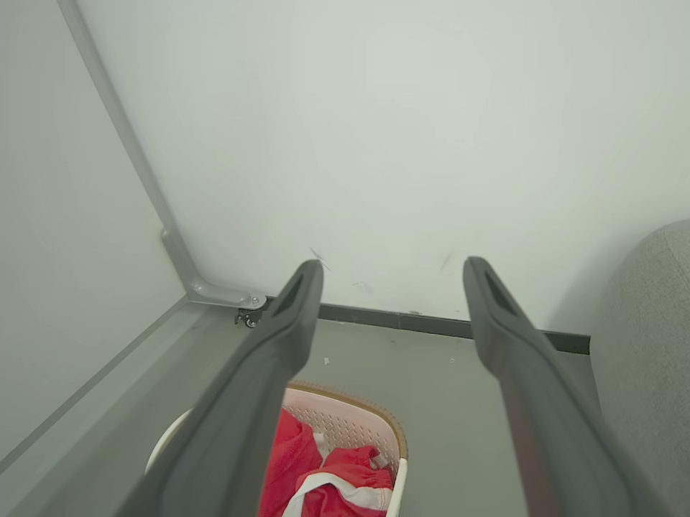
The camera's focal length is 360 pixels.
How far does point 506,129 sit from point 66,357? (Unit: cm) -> approximately 82.3 centimeters
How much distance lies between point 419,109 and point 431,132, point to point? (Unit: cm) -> approximately 3.7 centimeters
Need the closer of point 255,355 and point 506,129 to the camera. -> point 255,355
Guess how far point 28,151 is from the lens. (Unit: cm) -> approximately 57.8 centimeters
